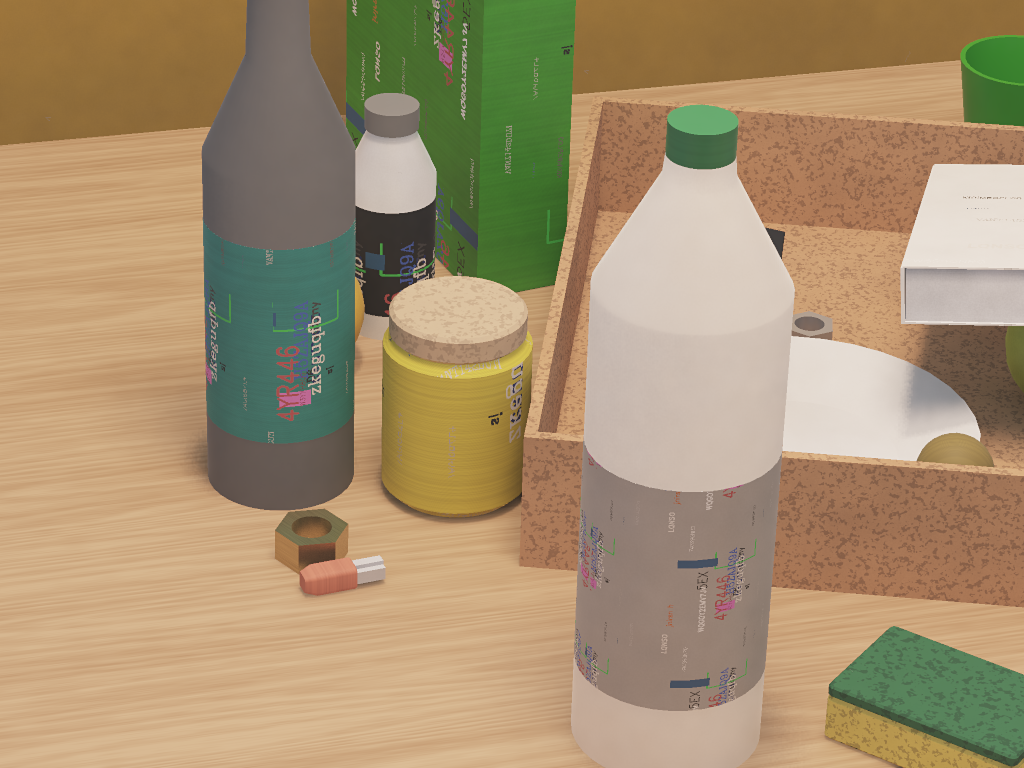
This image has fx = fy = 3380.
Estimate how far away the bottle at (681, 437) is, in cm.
146.8
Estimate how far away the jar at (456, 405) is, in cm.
172.5
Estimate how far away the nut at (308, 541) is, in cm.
169.0
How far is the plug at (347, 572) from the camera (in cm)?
172.9
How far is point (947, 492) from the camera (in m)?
1.64
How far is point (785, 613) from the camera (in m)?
1.66
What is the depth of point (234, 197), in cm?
164.2
